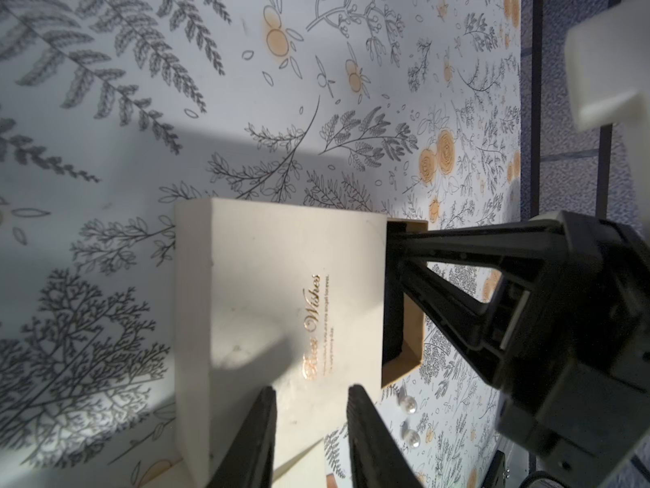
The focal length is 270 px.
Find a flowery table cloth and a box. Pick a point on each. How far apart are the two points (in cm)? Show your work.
Flowery table cloth: pixel (94, 110), depth: about 8.9 cm
Box: pixel (278, 270), depth: about 9.5 cm
Difference across the image: about 7.7 cm
Depth difference = 9.5 - 8.9 = 0.6 cm
Total distance = sqrt(difference across the image^2 + depth difference^2) = sqrt(7.7^2 + 0.6^2) = 7.7 cm
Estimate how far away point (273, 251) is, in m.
0.094
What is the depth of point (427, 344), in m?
0.261
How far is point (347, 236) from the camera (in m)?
0.119
